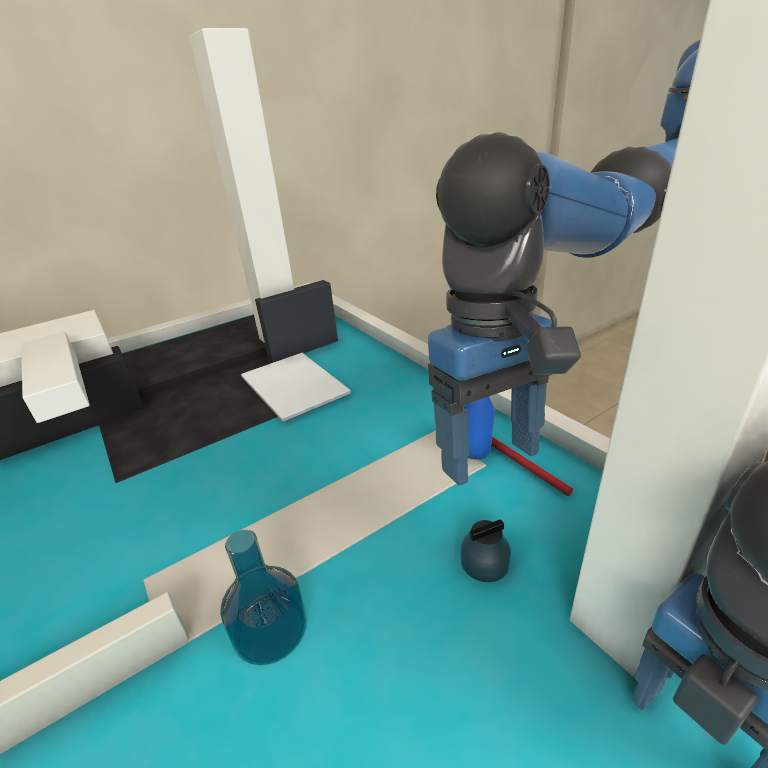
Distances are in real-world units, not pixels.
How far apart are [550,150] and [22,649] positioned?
251.9 centimetres

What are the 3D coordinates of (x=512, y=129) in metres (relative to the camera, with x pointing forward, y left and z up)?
(2.052, -0.562, 1.114)

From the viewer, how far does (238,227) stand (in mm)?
849

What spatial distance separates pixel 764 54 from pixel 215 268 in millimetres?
1563

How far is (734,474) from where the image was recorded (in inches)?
11.50

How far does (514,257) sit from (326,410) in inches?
20.03

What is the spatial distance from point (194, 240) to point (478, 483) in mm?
1283

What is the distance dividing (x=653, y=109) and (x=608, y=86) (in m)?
0.45

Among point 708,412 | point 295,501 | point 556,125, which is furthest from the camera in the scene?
point 556,125

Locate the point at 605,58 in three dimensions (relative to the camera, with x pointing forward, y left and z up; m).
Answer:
(2.135, -1.008, 1.482)

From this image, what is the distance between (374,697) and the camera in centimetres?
40.0

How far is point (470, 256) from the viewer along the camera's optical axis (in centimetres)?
34.6

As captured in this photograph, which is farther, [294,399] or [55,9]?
[55,9]

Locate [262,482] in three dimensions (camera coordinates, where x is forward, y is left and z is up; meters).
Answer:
(0.641, 0.166, -0.135)

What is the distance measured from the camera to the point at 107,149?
1275 mm

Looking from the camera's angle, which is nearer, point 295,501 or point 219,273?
point 295,501

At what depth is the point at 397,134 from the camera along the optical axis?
1748mm

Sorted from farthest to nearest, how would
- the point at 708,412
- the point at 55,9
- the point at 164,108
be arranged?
the point at 164,108, the point at 55,9, the point at 708,412

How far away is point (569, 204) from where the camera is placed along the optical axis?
356mm

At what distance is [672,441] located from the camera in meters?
0.29

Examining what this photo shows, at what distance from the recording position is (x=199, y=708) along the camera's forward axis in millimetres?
403

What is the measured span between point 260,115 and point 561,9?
6.185 ft

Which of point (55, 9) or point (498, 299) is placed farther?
point (55, 9)
